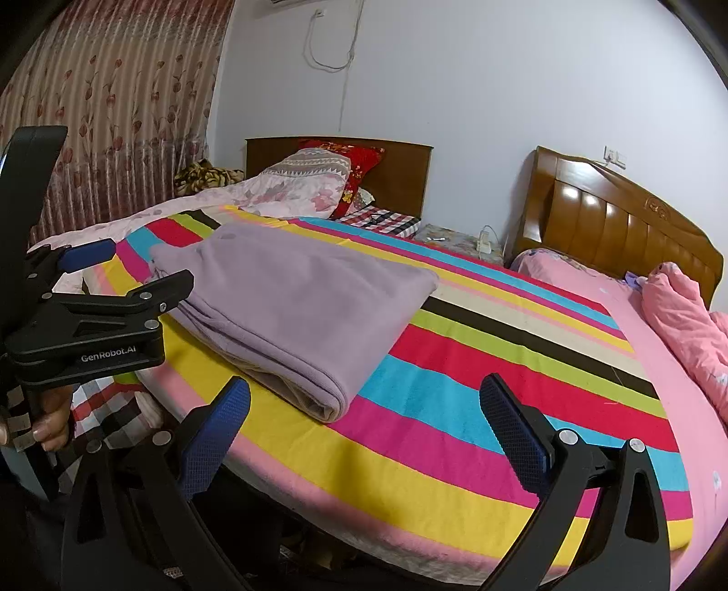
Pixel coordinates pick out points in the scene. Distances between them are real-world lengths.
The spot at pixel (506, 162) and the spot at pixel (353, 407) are 168.9 centimetres apart.
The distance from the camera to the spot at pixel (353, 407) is 22.3 centimetres.
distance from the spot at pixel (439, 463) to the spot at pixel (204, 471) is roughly 17.2 centimetres
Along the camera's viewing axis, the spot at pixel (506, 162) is 137.7 centimetres out.
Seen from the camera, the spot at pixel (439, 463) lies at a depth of 18.0 centimetres.
